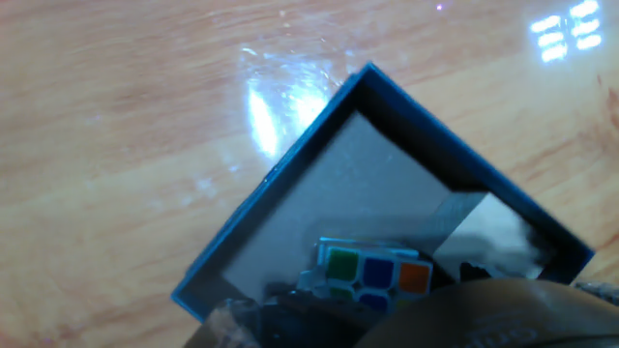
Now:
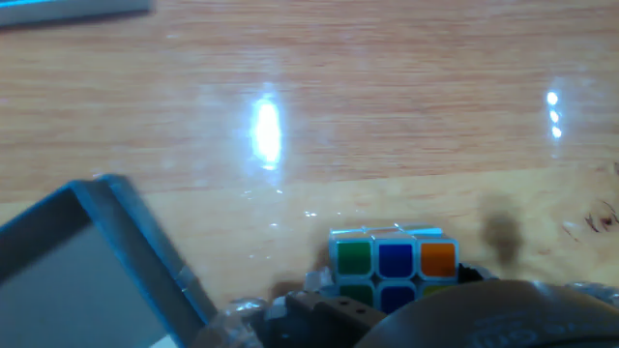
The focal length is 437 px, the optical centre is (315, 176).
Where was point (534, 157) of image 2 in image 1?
out of view
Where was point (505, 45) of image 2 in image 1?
out of view
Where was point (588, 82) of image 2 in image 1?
out of view
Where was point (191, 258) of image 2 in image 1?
hidden
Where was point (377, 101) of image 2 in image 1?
out of view
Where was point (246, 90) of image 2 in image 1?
out of view
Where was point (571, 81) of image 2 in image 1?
out of view
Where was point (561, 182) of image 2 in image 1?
out of view
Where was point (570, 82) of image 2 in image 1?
out of view
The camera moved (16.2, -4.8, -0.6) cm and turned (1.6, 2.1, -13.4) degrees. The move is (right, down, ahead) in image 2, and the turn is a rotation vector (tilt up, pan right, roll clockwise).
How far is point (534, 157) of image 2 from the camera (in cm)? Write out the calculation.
Match in image 1: out of view, so can't triangulate
Depth by eye ~ 31.1 cm
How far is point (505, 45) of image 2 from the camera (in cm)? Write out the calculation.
Match in image 1: out of view, so can't triangulate
Depth by eye ~ 31.3 cm
